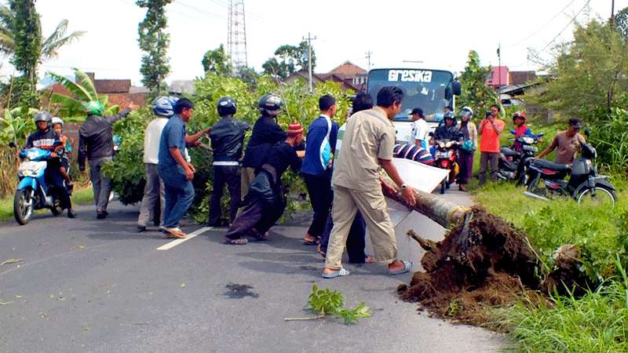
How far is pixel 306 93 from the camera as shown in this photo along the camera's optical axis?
10867mm

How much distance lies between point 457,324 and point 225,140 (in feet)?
16.6

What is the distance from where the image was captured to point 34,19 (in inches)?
1032

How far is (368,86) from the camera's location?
18031mm

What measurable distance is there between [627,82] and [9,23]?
78.4 feet

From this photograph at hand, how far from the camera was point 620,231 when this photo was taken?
6.06 metres

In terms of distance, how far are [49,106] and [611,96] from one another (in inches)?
687

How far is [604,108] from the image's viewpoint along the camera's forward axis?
16.7 metres

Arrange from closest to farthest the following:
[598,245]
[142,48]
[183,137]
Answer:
[598,245] < [183,137] < [142,48]

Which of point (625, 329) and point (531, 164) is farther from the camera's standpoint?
point (531, 164)

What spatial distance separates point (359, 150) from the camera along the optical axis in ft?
22.4

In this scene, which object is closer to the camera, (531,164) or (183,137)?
(183,137)

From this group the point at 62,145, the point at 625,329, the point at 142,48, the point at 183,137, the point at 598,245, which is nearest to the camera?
the point at 625,329

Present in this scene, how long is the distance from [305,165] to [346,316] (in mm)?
3103

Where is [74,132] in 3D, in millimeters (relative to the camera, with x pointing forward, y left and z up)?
(24797, 8752, 1624)

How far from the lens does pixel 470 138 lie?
615 inches

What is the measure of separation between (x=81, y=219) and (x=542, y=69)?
13107mm

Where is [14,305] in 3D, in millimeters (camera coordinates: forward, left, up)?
(6145, 2717, -1172)

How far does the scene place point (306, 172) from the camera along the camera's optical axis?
8.44 m

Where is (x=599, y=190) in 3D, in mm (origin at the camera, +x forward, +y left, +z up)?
(11102, -4678, -225)

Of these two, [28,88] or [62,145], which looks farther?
[28,88]

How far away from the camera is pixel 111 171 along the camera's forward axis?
11.1 metres

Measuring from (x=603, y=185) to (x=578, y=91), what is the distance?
6536 mm
